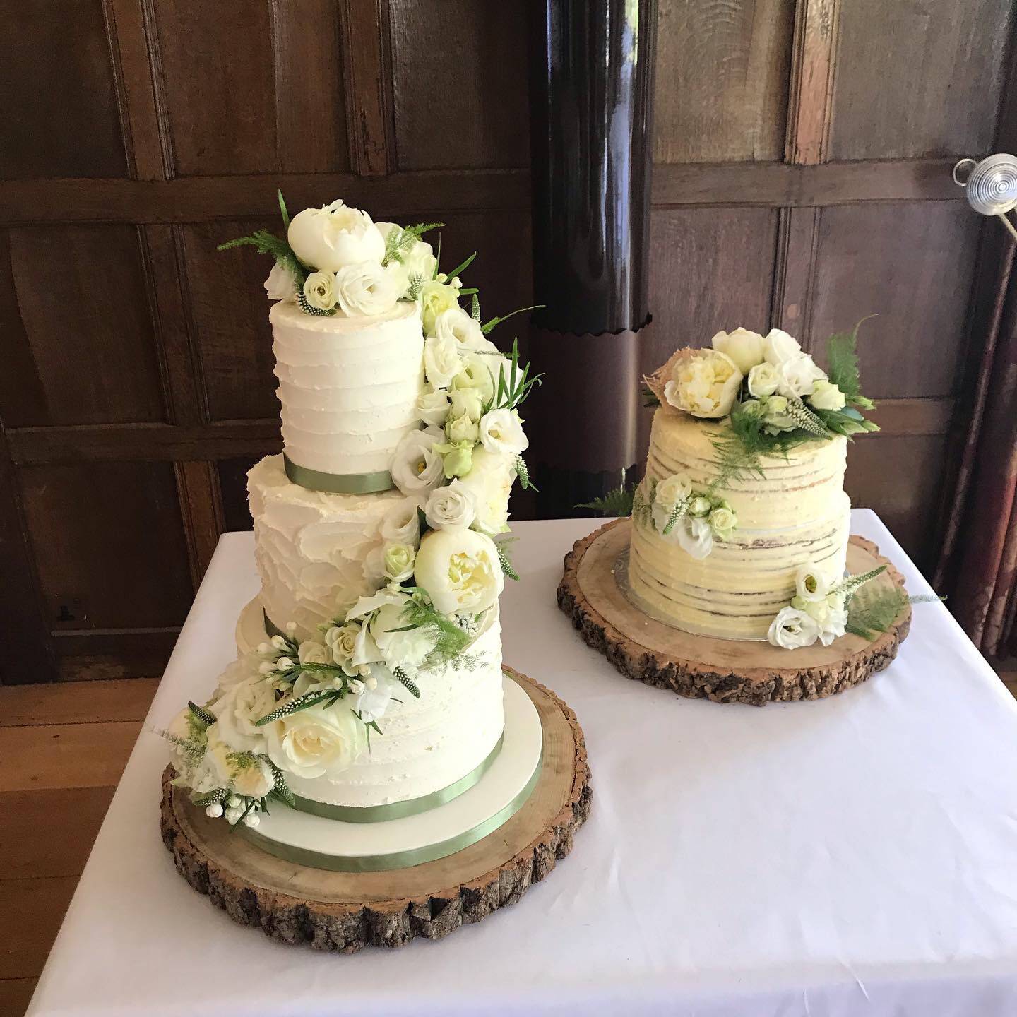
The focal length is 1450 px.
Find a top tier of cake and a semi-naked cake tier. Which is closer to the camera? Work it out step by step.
Top tier of cake: pixel (347, 386), depth ≈ 130.1 cm
Semi-naked cake tier: pixel (757, 542), depth ≈ 164.5 cm
Depths: 130.1 < 164.5
Closer to the camera: top tier of cake
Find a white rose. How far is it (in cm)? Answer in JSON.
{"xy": [316, 741], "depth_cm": 130.5}
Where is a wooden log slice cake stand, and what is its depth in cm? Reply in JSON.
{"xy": [393, 891], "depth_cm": 130.9}
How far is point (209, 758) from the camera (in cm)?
133.7
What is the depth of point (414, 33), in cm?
224.5
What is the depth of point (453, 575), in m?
1.266
